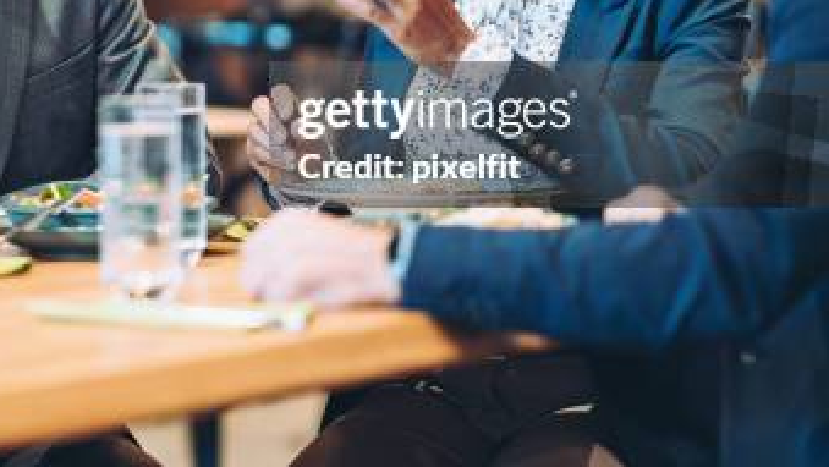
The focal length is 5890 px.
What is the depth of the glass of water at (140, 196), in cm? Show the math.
Edges: (139, 93), (141, 298)
Real size ≈ 12.7 cm
Size in pixels = sqrt((141 - 139)^2 + (298 - 93)^2) = 205 px
Depth = focal length * real size / size in pixels = 5890 * 12.7 / 205 = 364.9 cm
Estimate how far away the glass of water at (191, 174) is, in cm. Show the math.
Edges: (146, 82), (196, 265)
Real size ≈ 12.1 cm
Size in pixels = sqrt((196 - 146)^2 + (265 - 82)^2) = 190 px
Depth = focal length * real size / size in pixels = 5890 * 12.1 / 190 = 375.1 cm
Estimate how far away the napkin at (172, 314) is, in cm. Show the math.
Edges: (31, 307), (310, 320)
Real size ≈ 16.9 cm
Size in pixels = sqrt((310 - 31)^2 + (320 - 307)^2) = 279 px
Depth = focal length * real size / size in pixels = 5890 * 16.9 / 279 = 356.8 cm
